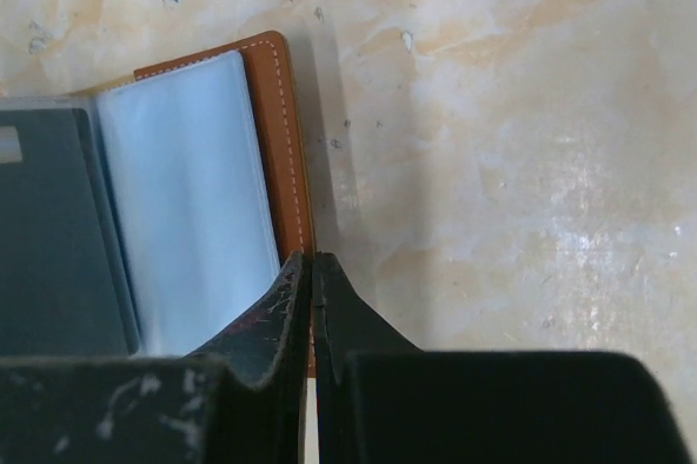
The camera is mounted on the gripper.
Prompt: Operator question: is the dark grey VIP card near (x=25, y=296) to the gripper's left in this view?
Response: Yes

